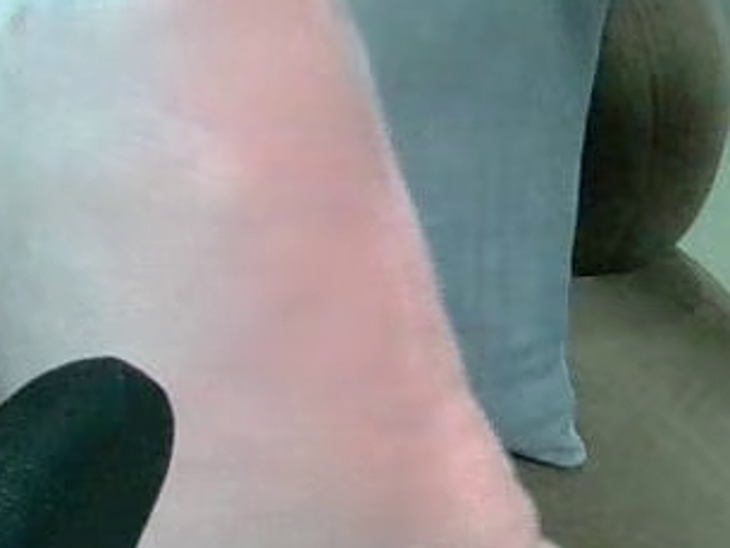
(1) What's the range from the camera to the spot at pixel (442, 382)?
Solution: about 48.0 centimetres
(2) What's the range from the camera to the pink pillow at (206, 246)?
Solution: about 44.3 centimetres
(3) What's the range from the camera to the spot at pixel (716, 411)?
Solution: about 65.0 centimetres
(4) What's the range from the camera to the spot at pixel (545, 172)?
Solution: about 56.6 centimetres
